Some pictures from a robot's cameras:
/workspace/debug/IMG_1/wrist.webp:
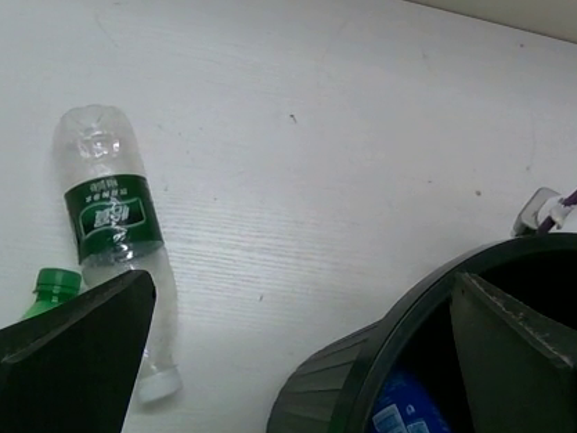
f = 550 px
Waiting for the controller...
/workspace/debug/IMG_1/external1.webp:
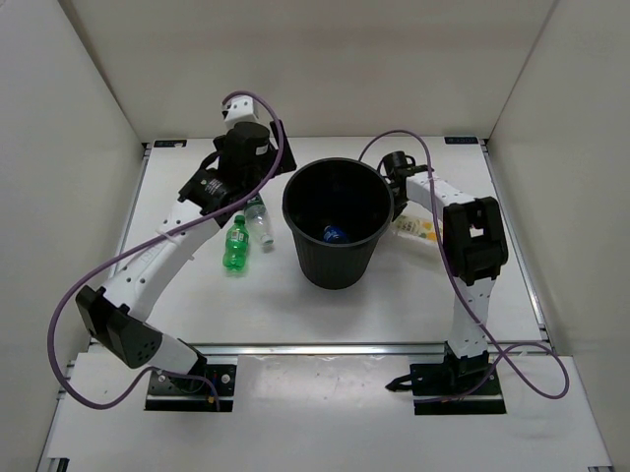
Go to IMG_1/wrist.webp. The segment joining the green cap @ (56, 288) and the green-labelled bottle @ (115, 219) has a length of 65 mm.
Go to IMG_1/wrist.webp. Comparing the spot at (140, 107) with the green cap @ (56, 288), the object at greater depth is the spot at (140, 107).
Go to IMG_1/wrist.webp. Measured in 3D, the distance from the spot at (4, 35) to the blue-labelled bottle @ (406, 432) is 468 mm.
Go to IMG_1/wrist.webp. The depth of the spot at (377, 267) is 504 mm.
